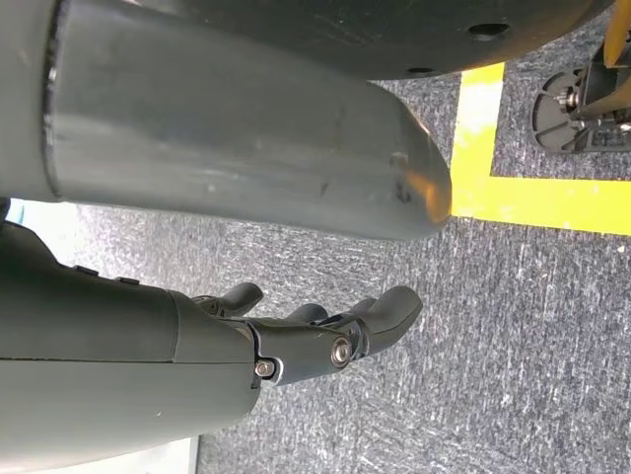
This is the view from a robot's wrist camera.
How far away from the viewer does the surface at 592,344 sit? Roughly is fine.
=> 53 centimetres
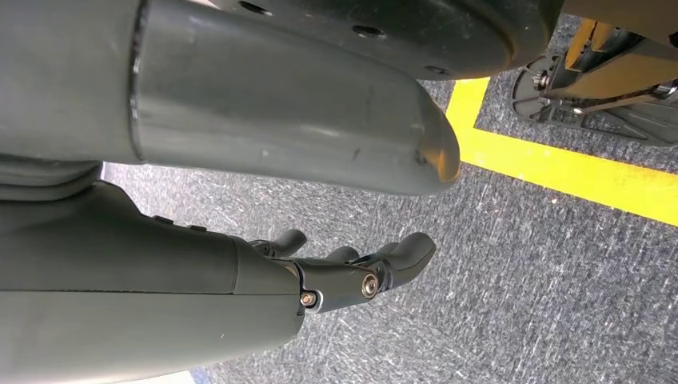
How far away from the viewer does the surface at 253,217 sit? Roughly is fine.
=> 100 centimetres
